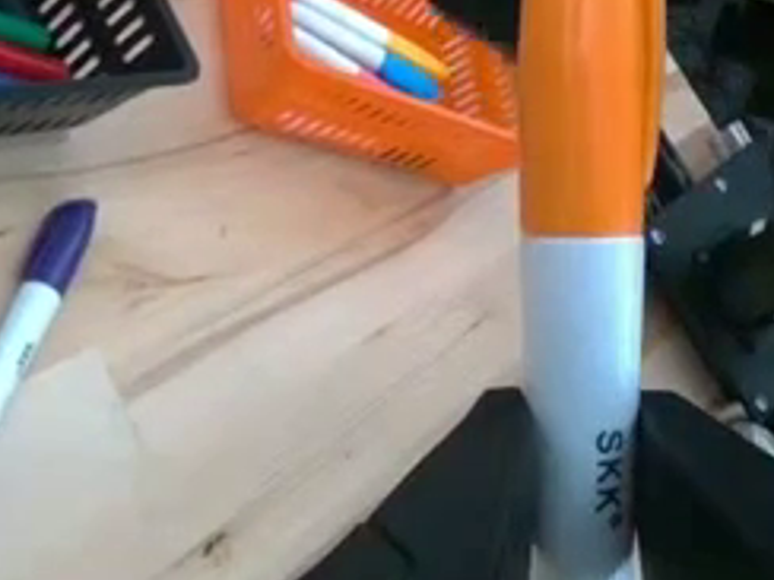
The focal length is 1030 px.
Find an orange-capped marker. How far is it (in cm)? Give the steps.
Pixel: (588, 290)
Edge pixels: (521, 278), (645, 278)
Size in the image = 645 − 521 = 124 px
Actual size ≈ 1.2 cm
Depth = focal length × actual size / size in the image = 1030 × 1.2 / 124 = 10.0 cm
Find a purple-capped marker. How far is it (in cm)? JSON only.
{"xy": [20, 315], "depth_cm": 30.1}
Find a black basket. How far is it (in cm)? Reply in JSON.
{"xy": [125, 4], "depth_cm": 33.7}
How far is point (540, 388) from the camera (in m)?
0.10
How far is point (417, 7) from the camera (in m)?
0.50
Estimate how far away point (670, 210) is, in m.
0.58
